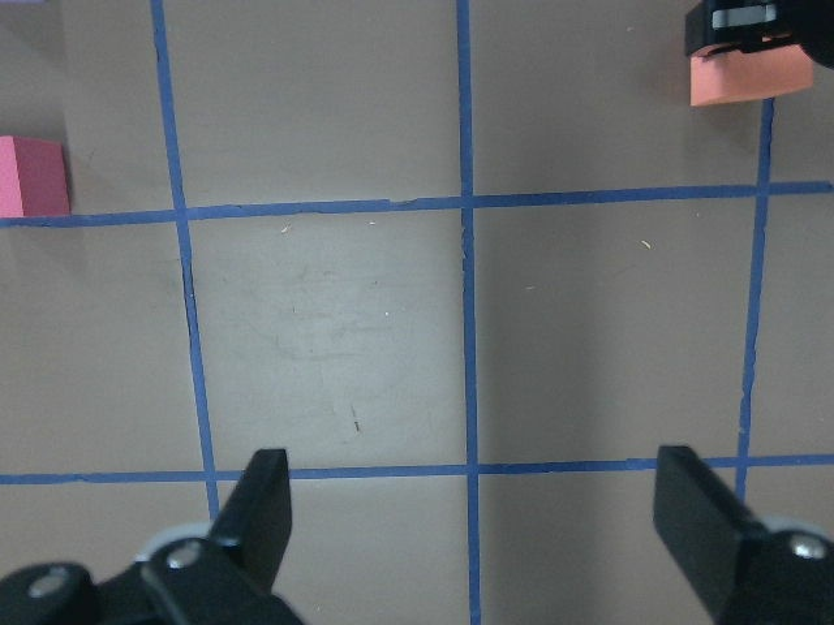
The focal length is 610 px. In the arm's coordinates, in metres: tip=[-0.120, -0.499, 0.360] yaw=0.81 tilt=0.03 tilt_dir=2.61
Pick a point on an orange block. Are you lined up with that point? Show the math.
Orange block: pixel (731, 77)
Going straight down, the gripper lands at: (453, 280)
Offset right in the picture ≈ 0.191 m
Offset up in the picture ≈ 0.146 m
Picture right, in the arm's axes = (cos(yaw), sin(yaw)) = (cos(0.81), sin(0.81)) = (0.689, 0.724)
Picture up, in the arm's axes = (-sin(yaw), cos(yaw)) = (-0.724, 0.689)
Move = offset right * picture right + offset up * picture up = 0.191 * (0.689, 0.724) + 0.146 * (-0.724, 0.689) = (0.026, 0.239) m
Goal = tip + move = (-0.120, -0.499) + (0.026, 0.239) = (-0.094, -0.260) m
Length of the move = sqrt(0.026^2 + 0.239^2) = 0.240 m
Lined up (within 0.02 m)? 0.240 >= 0.02, so no
